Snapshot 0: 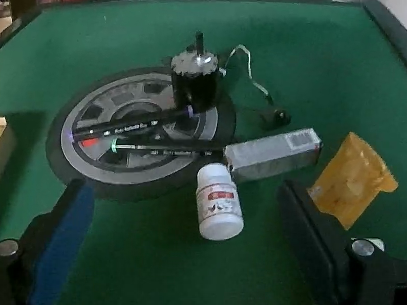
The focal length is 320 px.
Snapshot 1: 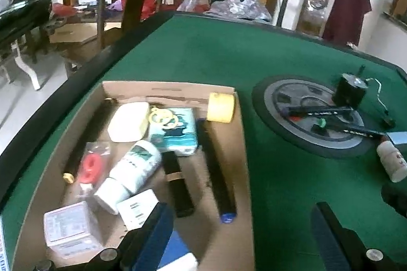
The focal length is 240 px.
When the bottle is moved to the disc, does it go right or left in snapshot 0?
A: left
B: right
A
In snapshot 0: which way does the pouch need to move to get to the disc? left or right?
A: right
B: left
B
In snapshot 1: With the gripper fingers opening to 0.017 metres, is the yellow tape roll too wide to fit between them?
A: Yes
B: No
A
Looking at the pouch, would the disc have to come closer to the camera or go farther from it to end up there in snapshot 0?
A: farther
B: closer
B
